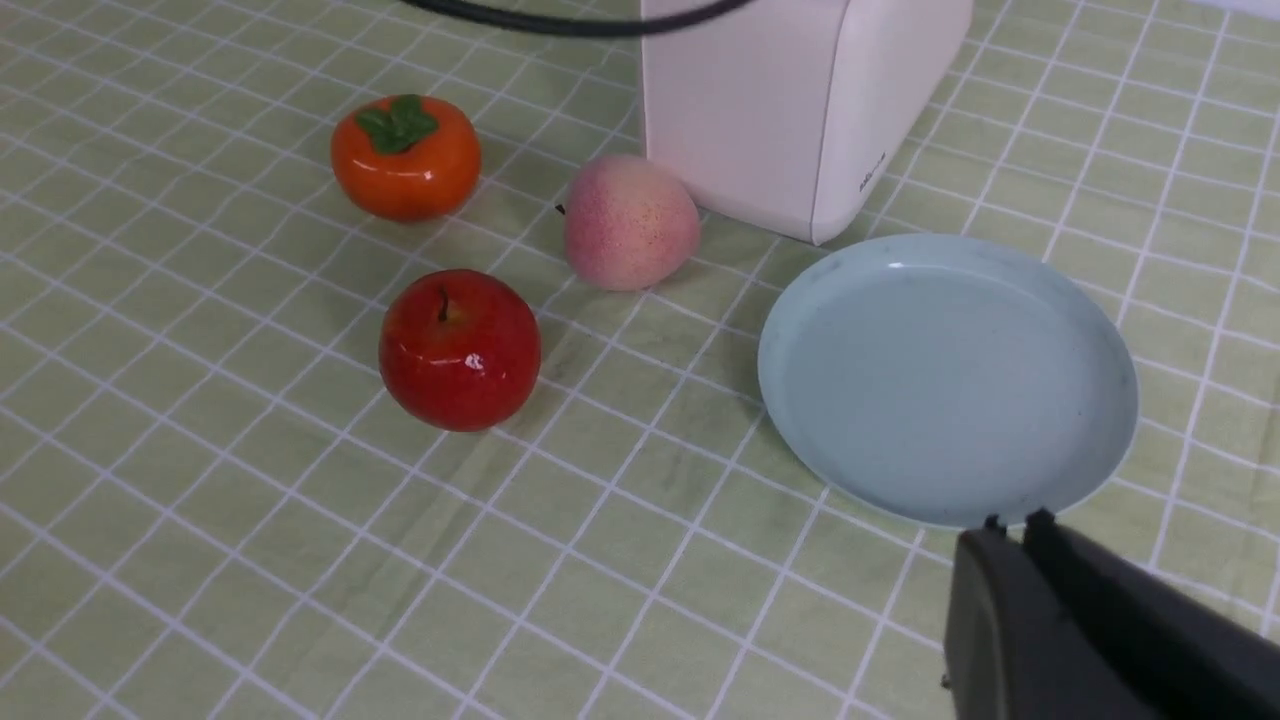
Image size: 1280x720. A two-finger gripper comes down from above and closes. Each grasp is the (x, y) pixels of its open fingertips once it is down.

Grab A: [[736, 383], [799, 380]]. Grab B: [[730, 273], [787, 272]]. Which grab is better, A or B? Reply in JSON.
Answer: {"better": "A", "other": "misses"}

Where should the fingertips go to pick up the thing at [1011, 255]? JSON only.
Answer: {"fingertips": [[893, 230], [917, 295]]}

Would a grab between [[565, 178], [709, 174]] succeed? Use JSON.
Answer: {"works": false, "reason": "slips"}

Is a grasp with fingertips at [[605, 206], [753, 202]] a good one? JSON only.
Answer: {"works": false, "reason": "finger_hits_object"}

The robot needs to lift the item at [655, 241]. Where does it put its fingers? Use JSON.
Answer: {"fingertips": [[552, 230], [702, 203]]}

